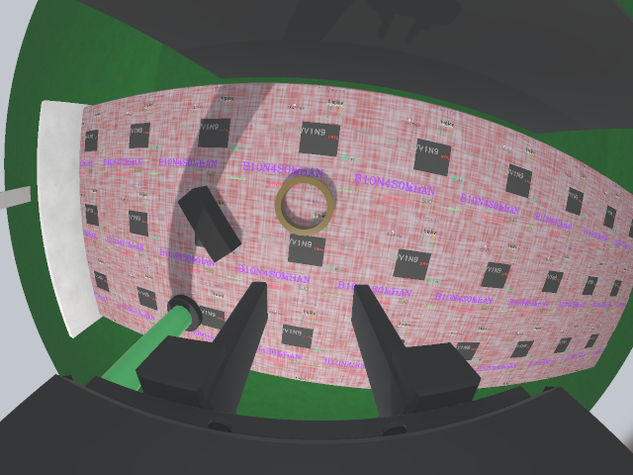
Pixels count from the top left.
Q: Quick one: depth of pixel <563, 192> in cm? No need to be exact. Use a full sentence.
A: Pixel <563, 192> sits 37 centimetres from the camera.
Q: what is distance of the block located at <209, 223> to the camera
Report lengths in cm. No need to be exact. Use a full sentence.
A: Along the camera's viewing axis, the block located at <209, 223> is 41 centimetres out.
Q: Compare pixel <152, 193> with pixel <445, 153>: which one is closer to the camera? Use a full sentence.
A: The nearer to the camera, of pixel <152, 193> and pixel <445, 153>, is pixel <445, 153>.
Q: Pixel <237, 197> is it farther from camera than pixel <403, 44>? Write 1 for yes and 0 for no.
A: 0
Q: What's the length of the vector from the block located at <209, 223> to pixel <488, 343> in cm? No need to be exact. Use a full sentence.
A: The actual distance between the block located at <209, 223> and pixel <488, 343> is close to 65 centimetres.
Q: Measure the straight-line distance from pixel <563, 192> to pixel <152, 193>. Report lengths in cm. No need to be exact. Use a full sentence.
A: Pixel <563, 192> and pixel <152, 193> sit about 88 centimetres from each other.
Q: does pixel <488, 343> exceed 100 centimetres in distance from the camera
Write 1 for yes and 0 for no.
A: 0
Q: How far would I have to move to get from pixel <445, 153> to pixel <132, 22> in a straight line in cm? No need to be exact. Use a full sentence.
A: The Euclidean distance from pixel <445, 153> to pixel <132, 22> measures 94 centimetres.
